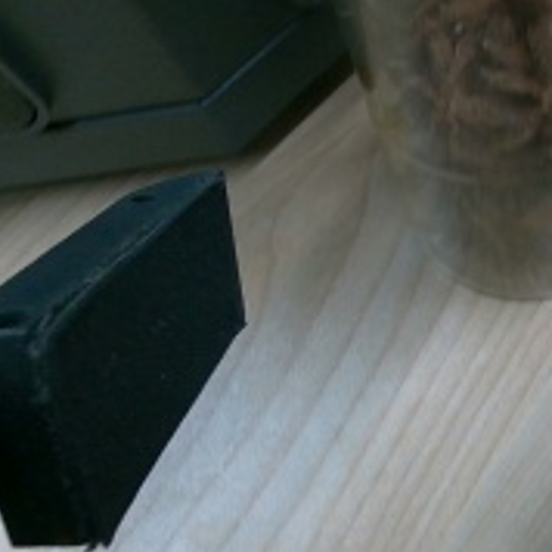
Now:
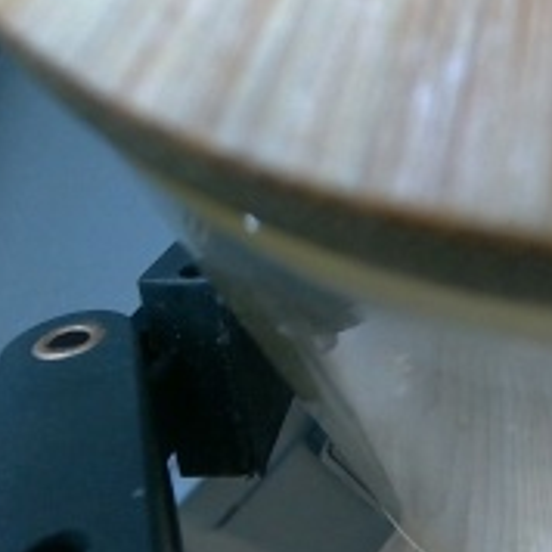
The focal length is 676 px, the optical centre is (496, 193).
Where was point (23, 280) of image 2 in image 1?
out of view
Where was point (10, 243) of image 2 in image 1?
out of view
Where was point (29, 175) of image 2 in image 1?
out of view
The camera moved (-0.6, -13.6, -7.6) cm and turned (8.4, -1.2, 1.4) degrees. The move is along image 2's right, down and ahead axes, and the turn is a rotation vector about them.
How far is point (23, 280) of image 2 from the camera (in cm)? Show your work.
In image 1: out of view, so can't triangulate
Estimated depth ~ 22.4 cm
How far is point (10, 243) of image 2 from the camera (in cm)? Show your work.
In image 1: out of view, so can't triangulate
Estimated depth ~ 23.4 cm
